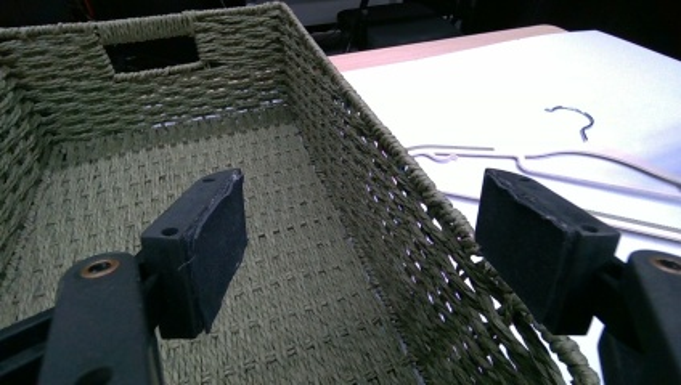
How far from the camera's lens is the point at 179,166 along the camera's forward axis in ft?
1.114

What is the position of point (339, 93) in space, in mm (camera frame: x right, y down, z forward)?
(-1, -68, 240)

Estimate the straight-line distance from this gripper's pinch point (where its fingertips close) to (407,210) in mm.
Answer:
82

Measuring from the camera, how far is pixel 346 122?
0.240 m

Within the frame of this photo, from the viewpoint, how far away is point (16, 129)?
0.297 m

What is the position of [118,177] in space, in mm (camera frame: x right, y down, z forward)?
(-209, -15, 326)

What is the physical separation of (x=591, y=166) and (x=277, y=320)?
356 millimetres

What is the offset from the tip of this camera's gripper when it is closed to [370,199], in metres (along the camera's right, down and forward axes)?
(0.014, 0.009, 0.119)

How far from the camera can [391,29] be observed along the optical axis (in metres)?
1.261

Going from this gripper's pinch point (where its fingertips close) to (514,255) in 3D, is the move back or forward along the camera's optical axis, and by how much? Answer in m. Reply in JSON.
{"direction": "back", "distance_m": 0.018}

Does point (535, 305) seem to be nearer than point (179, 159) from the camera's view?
Yes

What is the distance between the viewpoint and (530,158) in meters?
0.373

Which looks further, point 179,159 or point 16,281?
point 179,159

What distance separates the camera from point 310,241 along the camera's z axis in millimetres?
278

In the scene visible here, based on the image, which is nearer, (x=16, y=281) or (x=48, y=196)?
(x=16, y=281)

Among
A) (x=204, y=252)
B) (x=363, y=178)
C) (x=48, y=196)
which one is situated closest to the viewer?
(x=204, y=252)

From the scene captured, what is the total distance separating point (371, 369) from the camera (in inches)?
8.28

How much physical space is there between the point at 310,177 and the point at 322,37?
1.263 m

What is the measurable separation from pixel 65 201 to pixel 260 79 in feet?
0.720

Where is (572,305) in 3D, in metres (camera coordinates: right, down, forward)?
(0.051, 0.025, 0.076)

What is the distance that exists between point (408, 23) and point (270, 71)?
1111 millimetres

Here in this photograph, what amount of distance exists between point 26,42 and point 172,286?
350mm

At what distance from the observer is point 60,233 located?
278mm

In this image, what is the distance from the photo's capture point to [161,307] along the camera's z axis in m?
0.074

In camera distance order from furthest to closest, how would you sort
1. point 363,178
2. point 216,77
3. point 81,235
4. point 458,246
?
point 216,77
point 81,235
point 363,178
point 458,246

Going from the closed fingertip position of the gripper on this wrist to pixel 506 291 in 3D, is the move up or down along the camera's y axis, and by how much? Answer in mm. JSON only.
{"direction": "down", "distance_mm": 37}

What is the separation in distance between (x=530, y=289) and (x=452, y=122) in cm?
36.2
